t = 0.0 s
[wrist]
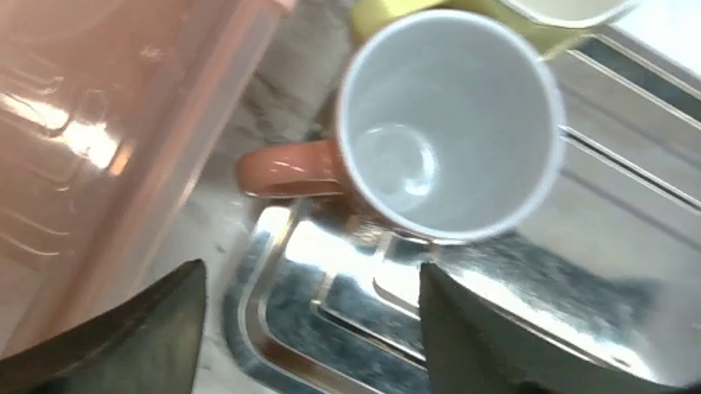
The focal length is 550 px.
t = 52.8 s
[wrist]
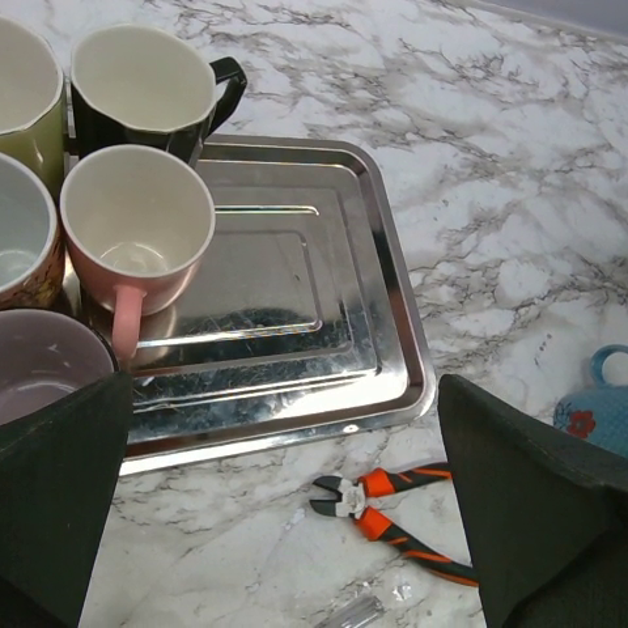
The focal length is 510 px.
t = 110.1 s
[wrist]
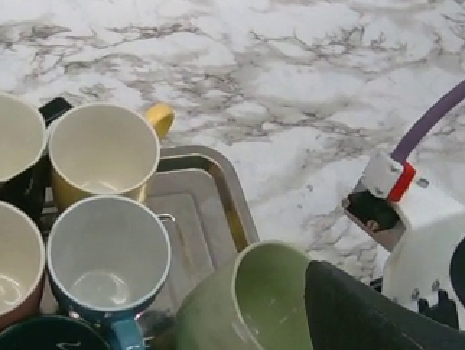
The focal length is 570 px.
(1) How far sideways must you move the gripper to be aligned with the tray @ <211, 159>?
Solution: 0.051 m right
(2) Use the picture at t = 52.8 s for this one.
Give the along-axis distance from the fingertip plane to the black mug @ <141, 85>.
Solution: 0.219 m
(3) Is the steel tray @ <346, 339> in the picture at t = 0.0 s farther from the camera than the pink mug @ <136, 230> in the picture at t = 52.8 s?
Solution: nope
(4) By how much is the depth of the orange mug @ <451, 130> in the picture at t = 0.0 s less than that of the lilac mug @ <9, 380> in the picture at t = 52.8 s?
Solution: 0.042 m
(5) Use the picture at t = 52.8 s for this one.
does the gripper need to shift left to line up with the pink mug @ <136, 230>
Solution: yep
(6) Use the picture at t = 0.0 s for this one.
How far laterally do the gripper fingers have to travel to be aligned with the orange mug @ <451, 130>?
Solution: 0.062 m right
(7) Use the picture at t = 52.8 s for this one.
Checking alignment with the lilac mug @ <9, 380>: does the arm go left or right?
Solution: left
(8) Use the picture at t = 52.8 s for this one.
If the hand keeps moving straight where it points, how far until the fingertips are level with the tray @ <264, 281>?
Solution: 0.206 m
